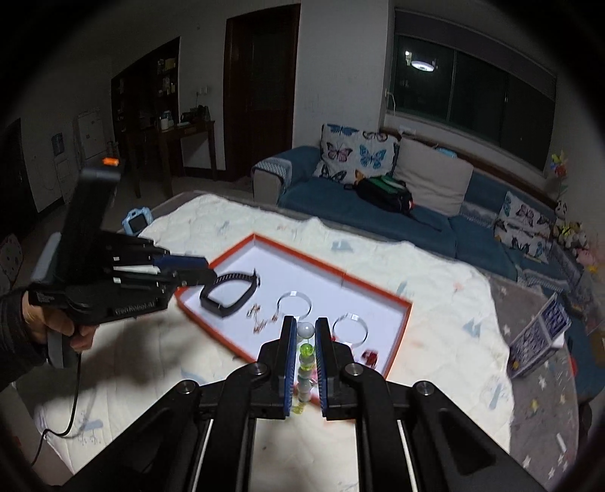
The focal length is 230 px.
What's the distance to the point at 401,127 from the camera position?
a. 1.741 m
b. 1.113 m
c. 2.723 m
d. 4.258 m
a
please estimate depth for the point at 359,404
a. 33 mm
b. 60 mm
b
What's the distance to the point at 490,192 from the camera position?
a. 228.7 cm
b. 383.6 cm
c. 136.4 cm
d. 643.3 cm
c
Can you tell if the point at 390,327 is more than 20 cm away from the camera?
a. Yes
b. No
a
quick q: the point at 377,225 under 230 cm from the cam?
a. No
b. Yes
b
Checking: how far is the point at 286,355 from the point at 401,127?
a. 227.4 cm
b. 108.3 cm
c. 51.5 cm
a
